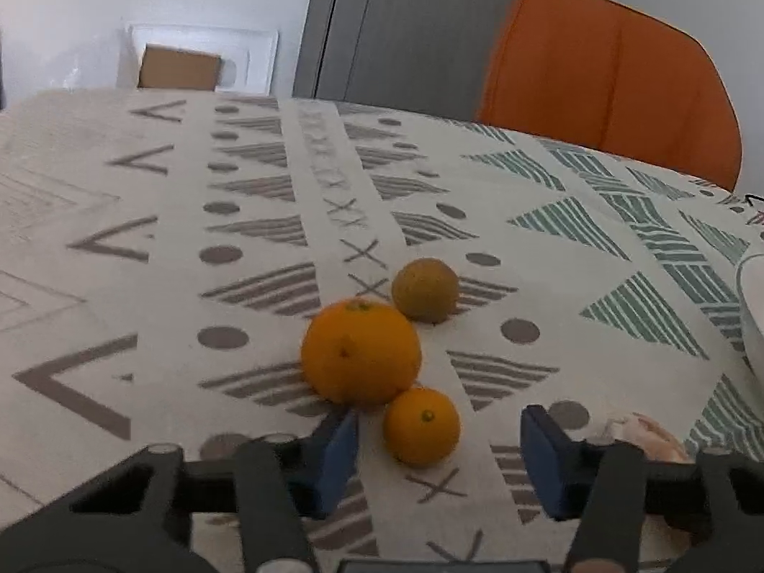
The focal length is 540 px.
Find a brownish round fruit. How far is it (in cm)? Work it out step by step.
Pixel: (425, 288)
Edge pixels: (392, 283), (458, 295)
Apparent span = √((458 - 392)² + (295 - 283)²) = 67 px
Actual span ≈ 2.7 cm
Distance from the camera = focal length × actual span / apparent span = 540 × 2.7 / 67 = 21.8 cm
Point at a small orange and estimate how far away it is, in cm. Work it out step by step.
Pixel: (421, 421)
Edge pixels: (385, 445), (456, 409)
Apparent span = √((456 - 385)² + (445 - 409)²) = 80 px
Actual span ≈ 2.4 cm
Distance from the camera = focal length × actual span / apparent span = 540 × 2.4 / 80 = 16.2 cm
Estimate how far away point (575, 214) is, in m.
0.350
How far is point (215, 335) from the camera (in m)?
0.179
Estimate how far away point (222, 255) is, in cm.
21.6
